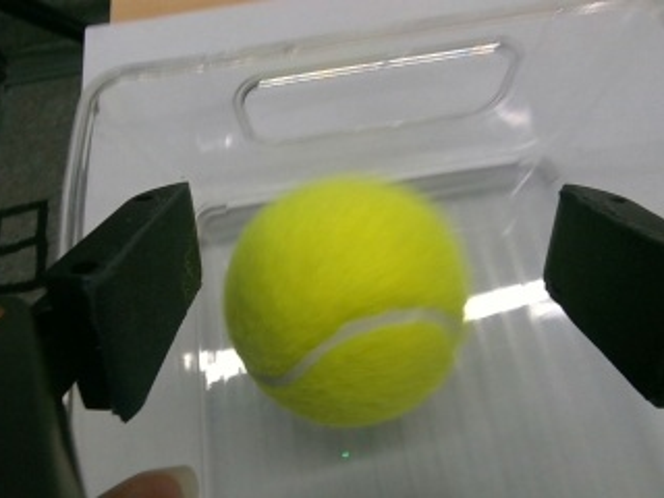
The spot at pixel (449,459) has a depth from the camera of 5.7 inches.
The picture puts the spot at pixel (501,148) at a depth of 7.5 inches.
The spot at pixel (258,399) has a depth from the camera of 6.1 inches.
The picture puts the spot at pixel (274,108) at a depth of 8.2 inches.
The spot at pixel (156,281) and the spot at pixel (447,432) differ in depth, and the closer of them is the spot at pixel (156,281).
